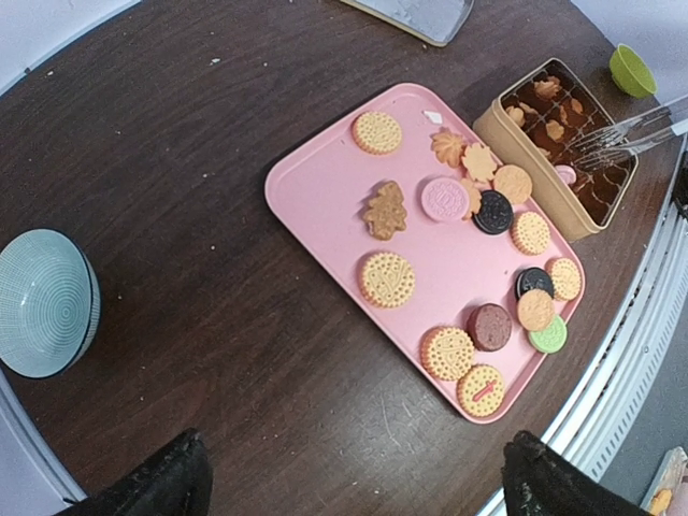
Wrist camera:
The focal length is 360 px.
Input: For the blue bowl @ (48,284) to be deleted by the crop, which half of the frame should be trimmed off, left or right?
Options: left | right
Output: left
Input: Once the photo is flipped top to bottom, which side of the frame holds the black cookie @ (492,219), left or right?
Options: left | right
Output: right
